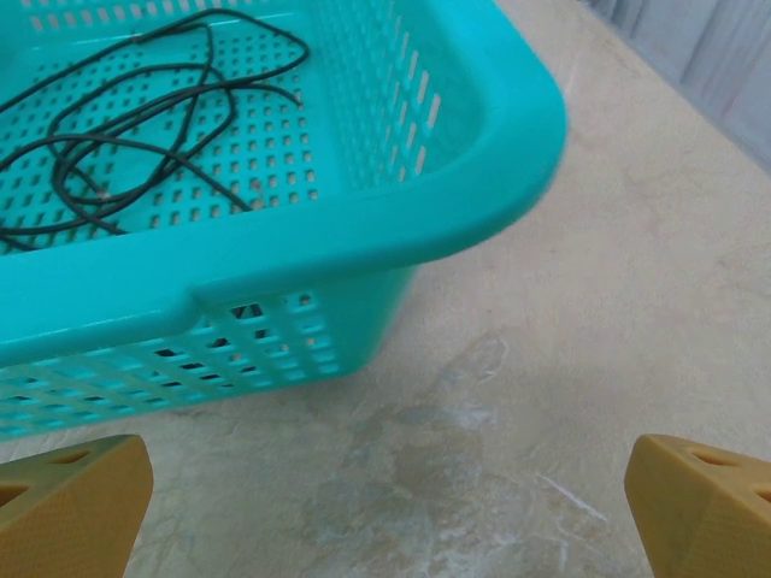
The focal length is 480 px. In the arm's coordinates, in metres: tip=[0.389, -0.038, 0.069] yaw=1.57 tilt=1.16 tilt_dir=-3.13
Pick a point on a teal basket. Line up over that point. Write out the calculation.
Teal basket: pixel (422, 143)
Going straight down, the gripper lands at: (392, 525)
Error right in the picture ≈ 0.009 m
Error up in the picture ≈ 0.069 m
Picture right, in the arm's axes = (cos(yaw), sin(yaw)) = (cos(1.57), sin(1.57)) = (0.001, 1.000)
Picture up, in the arm's axes = (-sin(yaw), cos(yaw)) = (-1.000, 0.001)
Move = error right × picture right + error up × picture up = 0.009 × (0.001, 1.000) + 0.069 × (-1.000, 0.001) = (-0.069, 0.009) m
Goal = tip + move = (0.389, -0.038) + (-0.069, 0.009) = (0.320, -0.029) m
Distance to move = √((-0.069)² + 0.009²) = 0.070 m
Lined up before the move (within 0.02 m)? 0.070 ≥ 0.02, so no
